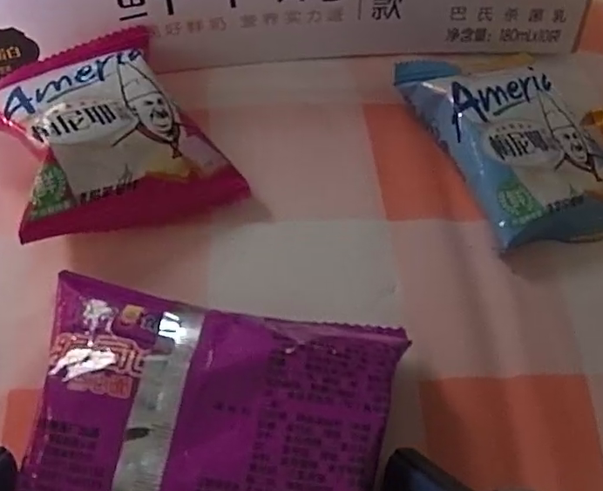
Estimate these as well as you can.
Please tell me whether pixel (577, 202) or pixel (47, 460) is farther from the camera. Answer in a sentence.
=> Pixel (577, 202) is further away.
depth of pixel (42, 220)
Use cm. Answer in a sentence.
=> Its depth is about 17.5 cm.
Report the point-to-point distance between pixel (123, 219) and pixel (47, 460). Use cm. Tell me briefly.
=> About 8.3 cm.
I need the actual distance from pixel (327, 204) to pixel (545, 476), not the on-screen one. Use cm. Tell me briefly.
=> About 10.8 cm, straight-line.
